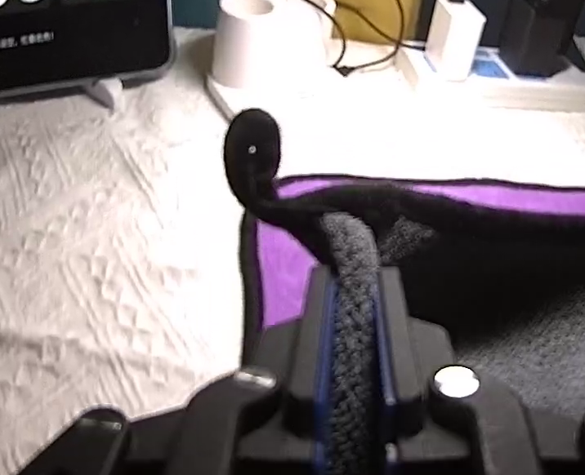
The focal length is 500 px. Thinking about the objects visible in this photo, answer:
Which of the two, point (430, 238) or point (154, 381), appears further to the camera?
point (154, 381)

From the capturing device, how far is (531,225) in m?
0.139

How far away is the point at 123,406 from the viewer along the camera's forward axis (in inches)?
7.95

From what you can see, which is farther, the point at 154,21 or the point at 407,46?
the point at 407,46

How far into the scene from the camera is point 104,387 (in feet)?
0.677

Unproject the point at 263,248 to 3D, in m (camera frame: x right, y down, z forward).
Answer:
(-0.016, 0.006, 0.270)

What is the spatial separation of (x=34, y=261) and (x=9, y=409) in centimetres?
8.6

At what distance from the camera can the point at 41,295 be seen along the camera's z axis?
233 millimetres

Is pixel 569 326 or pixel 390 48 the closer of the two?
pixel 569 326

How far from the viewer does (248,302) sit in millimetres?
245

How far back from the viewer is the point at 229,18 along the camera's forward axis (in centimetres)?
32.7

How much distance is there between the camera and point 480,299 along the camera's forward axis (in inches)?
5.42

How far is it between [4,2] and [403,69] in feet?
1.115

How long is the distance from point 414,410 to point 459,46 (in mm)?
353

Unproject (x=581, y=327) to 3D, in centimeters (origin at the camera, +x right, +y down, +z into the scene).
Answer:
(8.3, 3.0, 12.9)

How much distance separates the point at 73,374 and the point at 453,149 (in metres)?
0.290

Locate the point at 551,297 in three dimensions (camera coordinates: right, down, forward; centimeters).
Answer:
(7.7, 2.1, 13.7)

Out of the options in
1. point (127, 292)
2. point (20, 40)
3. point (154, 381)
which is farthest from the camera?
point (20, 40)

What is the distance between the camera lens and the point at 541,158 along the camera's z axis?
353mm

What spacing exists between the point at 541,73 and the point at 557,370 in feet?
1.201

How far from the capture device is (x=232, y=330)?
9.25 inches

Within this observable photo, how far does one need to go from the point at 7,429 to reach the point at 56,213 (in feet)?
0.435

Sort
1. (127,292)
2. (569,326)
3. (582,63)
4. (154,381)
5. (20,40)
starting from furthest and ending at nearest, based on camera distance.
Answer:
1. (582,63)
2. (20,40)
3. (127,292)
4. (154,381)
5. (569,326)
